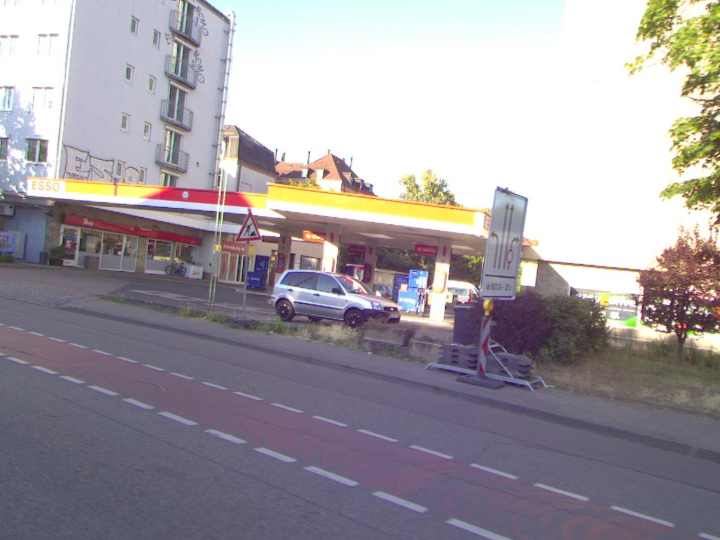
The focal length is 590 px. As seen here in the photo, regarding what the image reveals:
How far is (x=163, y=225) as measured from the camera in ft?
134

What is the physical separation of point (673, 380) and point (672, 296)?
3928mm

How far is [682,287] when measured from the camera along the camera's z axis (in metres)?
15.2

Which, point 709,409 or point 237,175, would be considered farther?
point 237,175

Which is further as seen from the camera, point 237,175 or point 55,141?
point 237,175

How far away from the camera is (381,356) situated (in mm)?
12713

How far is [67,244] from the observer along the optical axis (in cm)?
3463

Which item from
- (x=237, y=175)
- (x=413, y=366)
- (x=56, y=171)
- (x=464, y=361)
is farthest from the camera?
(x=237, y=175)

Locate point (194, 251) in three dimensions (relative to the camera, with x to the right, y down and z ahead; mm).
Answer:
(-11792, -1223, 44150)

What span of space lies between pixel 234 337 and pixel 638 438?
9227mm

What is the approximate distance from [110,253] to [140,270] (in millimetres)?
2650

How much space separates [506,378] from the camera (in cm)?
1044

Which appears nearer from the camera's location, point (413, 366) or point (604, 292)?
point (413, 366)

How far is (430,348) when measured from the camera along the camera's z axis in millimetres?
12444

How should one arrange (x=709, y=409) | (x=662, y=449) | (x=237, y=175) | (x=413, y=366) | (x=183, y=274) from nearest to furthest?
1. (x=662, y=449)
2. (x=709, y=409)
3. (x=413, y=366)
4. (x=183, y=274)
5. (x=237, y=175)

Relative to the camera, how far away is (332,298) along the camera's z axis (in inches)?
647

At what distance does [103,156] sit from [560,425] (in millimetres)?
34117

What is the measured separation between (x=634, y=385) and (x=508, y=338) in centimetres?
268

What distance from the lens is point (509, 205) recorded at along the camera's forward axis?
36.3 feet

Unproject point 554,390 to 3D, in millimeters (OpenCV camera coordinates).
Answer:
(3598, 2147, 10443)

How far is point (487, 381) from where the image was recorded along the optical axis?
1041cm

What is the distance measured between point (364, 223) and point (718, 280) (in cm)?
1264

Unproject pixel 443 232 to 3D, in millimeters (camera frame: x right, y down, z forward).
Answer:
(3255, -1376, 22575)
